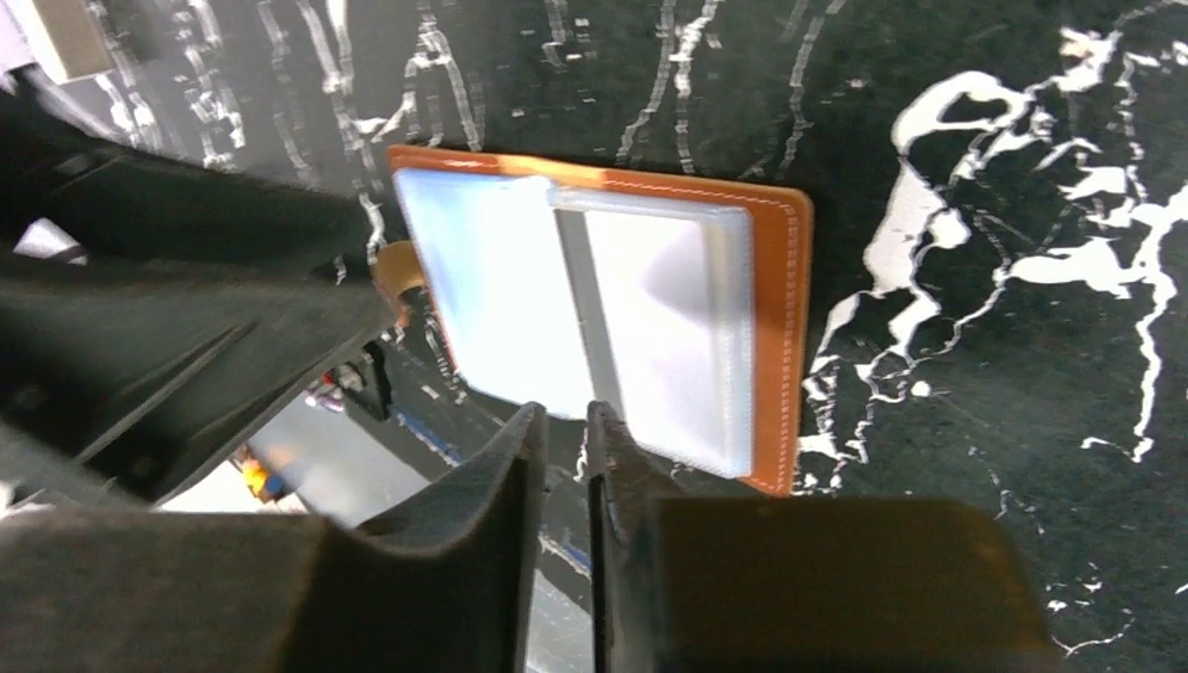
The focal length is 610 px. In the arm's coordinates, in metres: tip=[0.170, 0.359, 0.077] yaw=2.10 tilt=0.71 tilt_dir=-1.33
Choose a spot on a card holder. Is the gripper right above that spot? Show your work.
Card holder: pixel (617, 279)
Spot straight below the gripper: (670, 321)
Offset right in the picture ≈ -0.018 m
Offset up in the picture ≈ 0.008 m
Picture right, in the arm's axes = (cos(yaw), sin(yaw)) = (cos(2.10), sin(2.10)) = (-0.505, 0.863)
Picture up, in the arm's axes = (-sin(yaw), cos(yaw)) = (-0.863, -0.505)
Move = offset right * picture right + offset up * picture up = -0.018 * (-0.505, 0.863) + 0.008 * (-0.863, -0.505) = (0.002, -0.020) m
New position = tip + move = (0.170, 0.359) + (0.002, -0.020) = (0.172, 0.339) m
Distance to move = sqrt(0.002^2 + (-0.020)^2) = 0.02010 m
Lined up (within 0.02 m)? 0.02010 >= 0.02, so no
